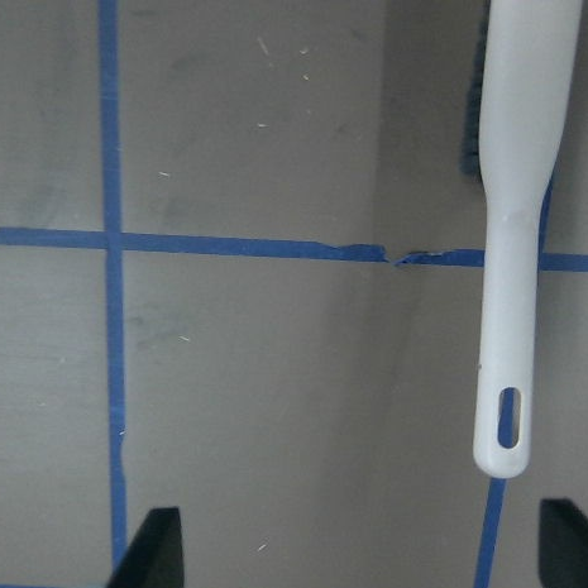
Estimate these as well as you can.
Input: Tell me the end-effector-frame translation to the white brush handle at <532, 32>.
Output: 3.3 in to the right; 6.6 in up; 4.6 in forward
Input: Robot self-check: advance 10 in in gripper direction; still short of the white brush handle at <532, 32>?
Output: No
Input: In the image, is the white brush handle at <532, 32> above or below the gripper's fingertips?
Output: Above
